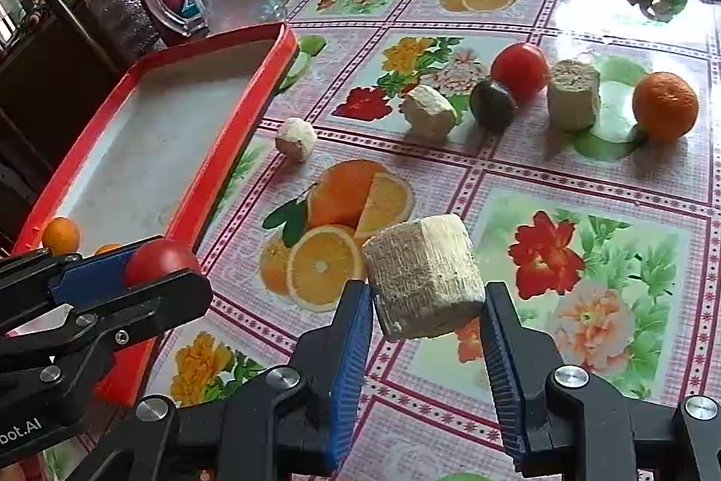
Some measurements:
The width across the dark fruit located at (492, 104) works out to 3 centimetres.
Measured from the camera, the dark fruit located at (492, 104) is 23 centimetres away.
